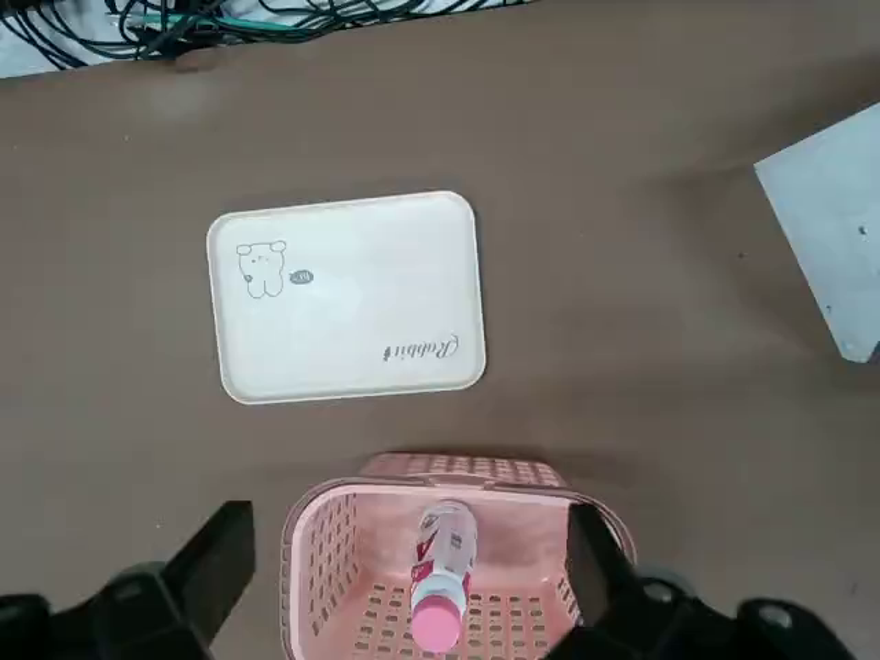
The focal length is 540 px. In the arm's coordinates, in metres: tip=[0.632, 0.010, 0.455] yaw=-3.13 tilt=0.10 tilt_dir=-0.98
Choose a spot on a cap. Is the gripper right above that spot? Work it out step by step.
Cap: pixel (435, 615)
Going straight down, the gripper lands at: (464, 365)
Gap right in the picture: about -0.018 m
Gap up in the picture: about -0.179 m
Picture right, in the arm's axes = (cos(yaw), sin(yaw)) = (cos(-3.13), sin(-3.13)) = (-1.000, -0.012)
Picture up, in the arm's axes = (-sin(yaw), cos(yaw)) = (0.012, -1.000)
Move = gap right * picture right + gap up * picture up = -0.018 * (-1.000, -0.012) + (-0.179) * (0.012, -1.000) = (0.016, 0.179) m
Goal = tip + move = (0.632, 0.010) + (0.016, 0.179) = (0.648, 0.189) m
Distance to move = sqrt(0.016^2 + 0.179^2) = 0.180 m
Lined up (within 0.02 m)? 0.180 >= 0.02, so no
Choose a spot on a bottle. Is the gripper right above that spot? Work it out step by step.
Bottle: pixel (447, 528)
Going straight down, the gripper lands at: (464, 365)
Gap right in the picture: about -0.016 m
Gap up in the picture: about -0.156 m
Picture right, in the arm's axes = (cos(yaw), sin(yaw)) = (cos(-3.13), sin(-3.13)) = (-1.000, -0.012)
Picture up, in the arm's axes = (-sin(yaw), cos(yaw)) = (0.012, -1.000)
Move = gap right * picture right + gap up * picture up = -0.016 * (-1.000, -0.012) + (-0.156) * (0.012, -1.000) = (0.014, 0.156) m
Goal = tip + move = (0.632, 0.010) + (0.014, 0.156) = (0.646, 0.166) m
Distance to move = sqrt(0.014^2 + 0.156^2) = 0.157 m
Lined up (within 0.02 m)? 0.157 >= 0.02, so no
